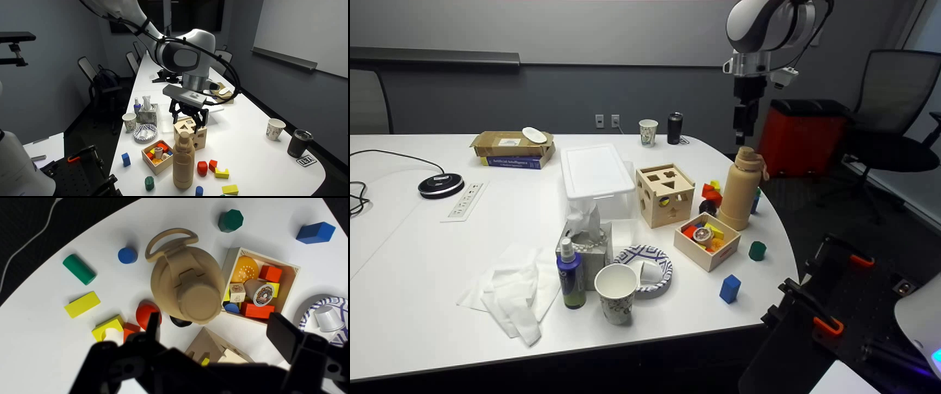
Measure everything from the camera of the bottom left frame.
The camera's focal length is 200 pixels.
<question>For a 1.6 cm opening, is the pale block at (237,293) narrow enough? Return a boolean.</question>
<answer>False</answer>
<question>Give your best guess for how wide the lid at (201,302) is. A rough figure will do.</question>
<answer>About 4 cm.</answer>
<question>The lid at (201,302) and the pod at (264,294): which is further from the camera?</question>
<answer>The pod.</answer>
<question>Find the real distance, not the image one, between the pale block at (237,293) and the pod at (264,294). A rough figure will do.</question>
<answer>About 5 cm.</answer>
